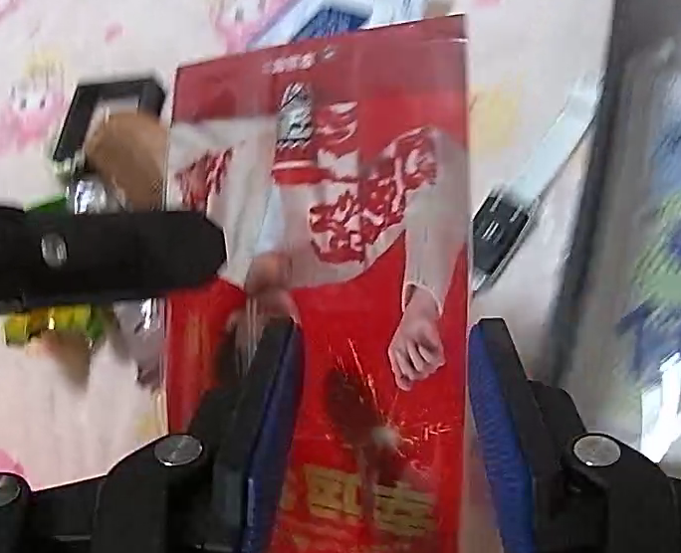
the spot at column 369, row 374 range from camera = 5 in
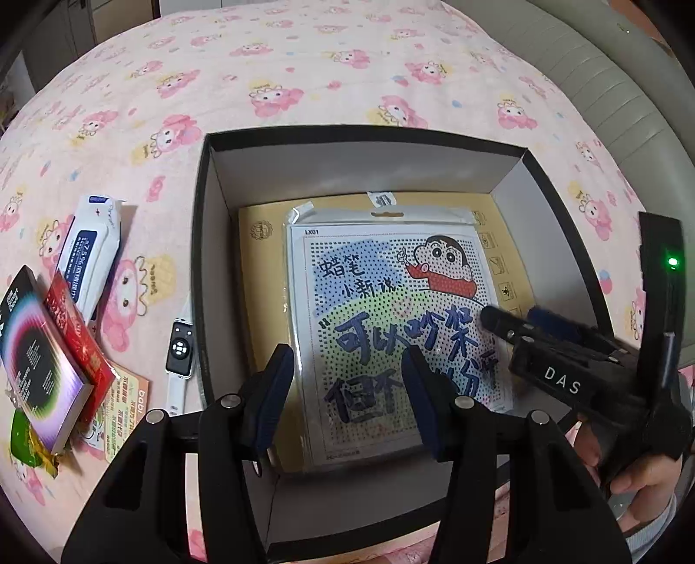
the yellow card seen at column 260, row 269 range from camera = 7 in
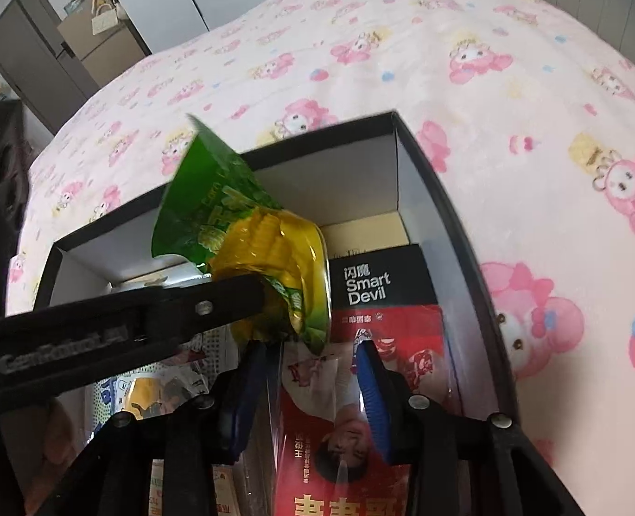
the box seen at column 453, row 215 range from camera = 4 in
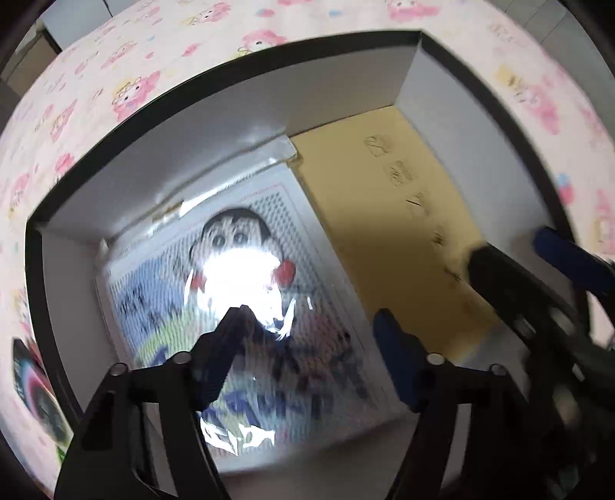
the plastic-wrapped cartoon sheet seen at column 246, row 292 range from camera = 5 in
